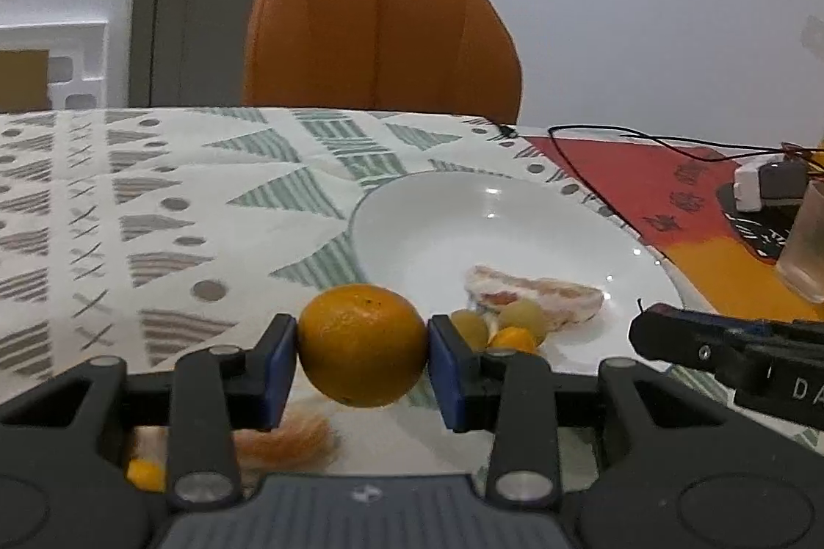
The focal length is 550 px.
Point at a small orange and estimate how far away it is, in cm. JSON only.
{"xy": [360, 337], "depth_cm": 13.4}
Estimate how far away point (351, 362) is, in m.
0.132
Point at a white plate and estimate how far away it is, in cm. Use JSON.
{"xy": [421, 228], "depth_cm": 34.7}
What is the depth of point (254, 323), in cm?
26.9
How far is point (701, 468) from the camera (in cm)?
5.5
